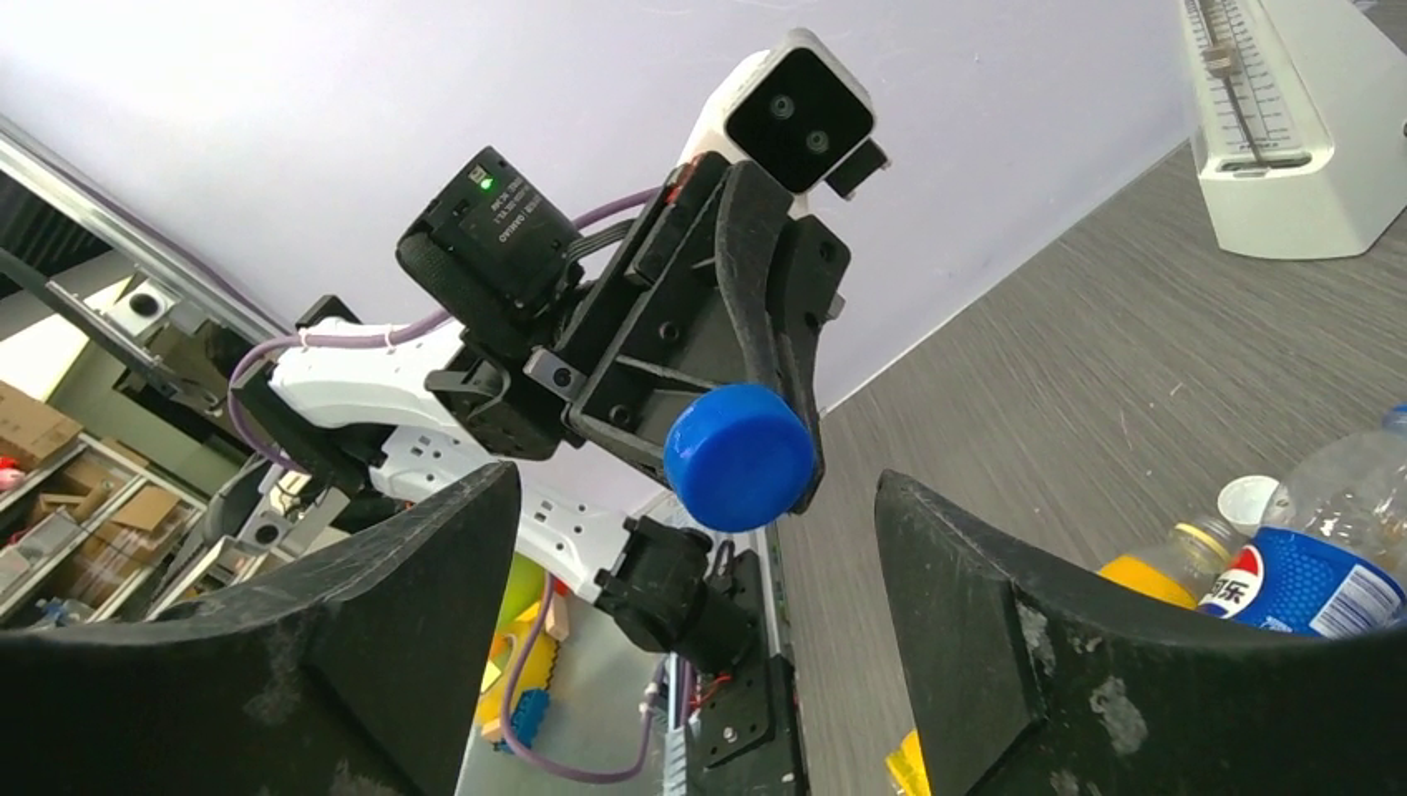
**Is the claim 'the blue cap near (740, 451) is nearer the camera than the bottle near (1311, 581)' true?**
yes

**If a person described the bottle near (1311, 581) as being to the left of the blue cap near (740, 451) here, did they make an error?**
yes

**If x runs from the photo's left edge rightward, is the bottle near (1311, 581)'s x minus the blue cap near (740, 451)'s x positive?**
yes

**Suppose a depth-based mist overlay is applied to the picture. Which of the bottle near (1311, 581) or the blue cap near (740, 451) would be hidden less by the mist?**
the blue cap

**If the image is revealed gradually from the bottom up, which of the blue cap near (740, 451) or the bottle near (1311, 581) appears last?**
the blue cap

